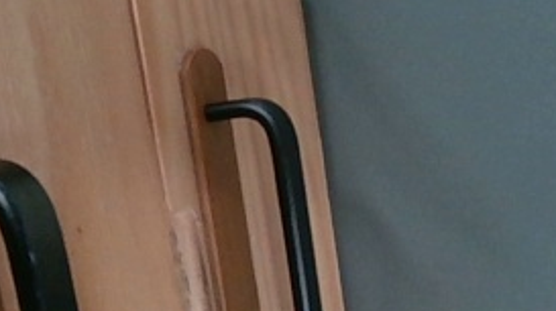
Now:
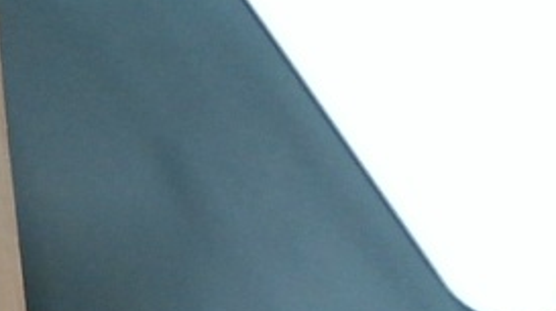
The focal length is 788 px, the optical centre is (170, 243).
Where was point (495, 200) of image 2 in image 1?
out of view
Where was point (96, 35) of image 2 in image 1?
out of view
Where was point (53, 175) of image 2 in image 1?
[415, 118]
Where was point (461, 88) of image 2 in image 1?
out of view
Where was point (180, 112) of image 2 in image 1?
out of view
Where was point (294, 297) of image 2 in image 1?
out of view
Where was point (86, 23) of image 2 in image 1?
out of view
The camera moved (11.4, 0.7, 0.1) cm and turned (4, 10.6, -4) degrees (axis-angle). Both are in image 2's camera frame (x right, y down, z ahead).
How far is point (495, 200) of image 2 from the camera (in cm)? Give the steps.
In image 1: out of view, so can't triangulate
Estimated depth ~ 33.1 cm
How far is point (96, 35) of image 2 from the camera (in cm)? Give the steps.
In image 1: out of view, so can't triangulate
Estimated depth ~ 39.6 cm
